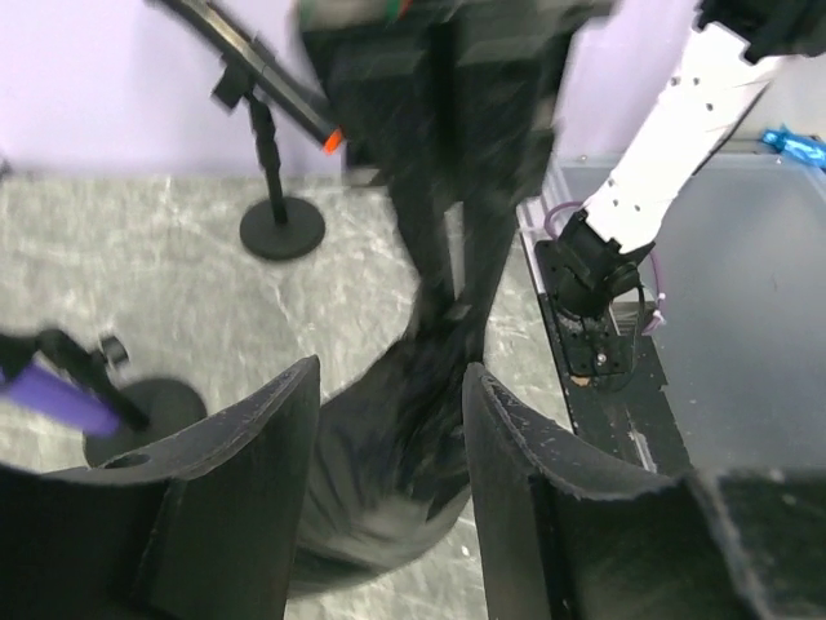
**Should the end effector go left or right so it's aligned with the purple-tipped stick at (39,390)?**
My answer: left.

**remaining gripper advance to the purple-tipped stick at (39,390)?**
Approx. 4.2 inches.

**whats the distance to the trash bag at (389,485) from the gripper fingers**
2.4 inches away.

